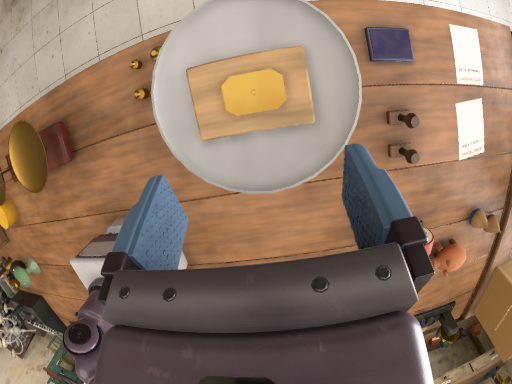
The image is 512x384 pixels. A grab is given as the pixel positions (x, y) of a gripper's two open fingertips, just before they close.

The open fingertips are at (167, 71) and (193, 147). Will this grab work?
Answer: No

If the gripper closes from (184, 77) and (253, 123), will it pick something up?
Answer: No

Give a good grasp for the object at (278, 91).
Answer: [[242, 51], [258, 134]]

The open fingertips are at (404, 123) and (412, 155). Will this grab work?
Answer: No

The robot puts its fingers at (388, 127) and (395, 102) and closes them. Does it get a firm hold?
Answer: No

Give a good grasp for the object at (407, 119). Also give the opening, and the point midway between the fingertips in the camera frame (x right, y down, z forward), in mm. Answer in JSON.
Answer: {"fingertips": [[403, 131], [408, 106]], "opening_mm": 50, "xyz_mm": [285, -138, 386]}

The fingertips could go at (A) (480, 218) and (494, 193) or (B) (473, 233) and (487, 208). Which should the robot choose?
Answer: B

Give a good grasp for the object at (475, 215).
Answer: [[471, 231], [487, 210]]

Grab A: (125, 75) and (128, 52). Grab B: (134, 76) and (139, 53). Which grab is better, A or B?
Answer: B

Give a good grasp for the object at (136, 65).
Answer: [[137, 53], [139, 76]]

